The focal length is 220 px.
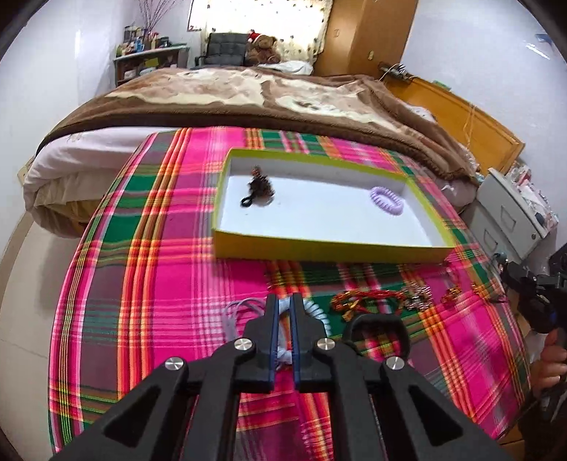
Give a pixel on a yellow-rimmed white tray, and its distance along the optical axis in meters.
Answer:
[334,246], 0.187 meters

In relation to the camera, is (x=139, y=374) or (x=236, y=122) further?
(x=236, y=122)

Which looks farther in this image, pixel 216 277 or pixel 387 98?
pixel 387 98

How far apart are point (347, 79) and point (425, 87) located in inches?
26.40

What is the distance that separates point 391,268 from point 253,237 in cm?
15.3

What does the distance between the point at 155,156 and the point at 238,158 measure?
0.136 meters

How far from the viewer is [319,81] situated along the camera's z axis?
1.490 metres

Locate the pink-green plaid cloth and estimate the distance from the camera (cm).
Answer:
(170, 283), 16.2 cm

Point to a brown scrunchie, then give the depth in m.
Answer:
(259, 184), 0.240 m

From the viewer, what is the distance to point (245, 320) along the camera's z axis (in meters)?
0.156

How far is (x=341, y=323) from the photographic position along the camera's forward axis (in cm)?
16.8

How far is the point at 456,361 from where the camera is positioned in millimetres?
148

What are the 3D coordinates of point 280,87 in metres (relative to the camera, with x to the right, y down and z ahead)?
(-0.018, -0.792, 1.058)

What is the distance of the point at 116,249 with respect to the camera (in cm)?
16.8

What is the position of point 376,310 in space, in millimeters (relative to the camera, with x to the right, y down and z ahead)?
(86, 72, 183)

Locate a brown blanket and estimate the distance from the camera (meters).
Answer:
[250, 97], 0.777 meters

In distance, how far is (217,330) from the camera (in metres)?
0.146

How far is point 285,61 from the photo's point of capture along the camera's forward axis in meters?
1.970

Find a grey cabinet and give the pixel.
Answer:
(505, 217)

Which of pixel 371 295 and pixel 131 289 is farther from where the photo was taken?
pixel 371 295

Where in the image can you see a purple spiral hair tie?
(387, 197)

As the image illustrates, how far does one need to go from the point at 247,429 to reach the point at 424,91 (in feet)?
6.683

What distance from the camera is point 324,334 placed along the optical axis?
0.084 metres
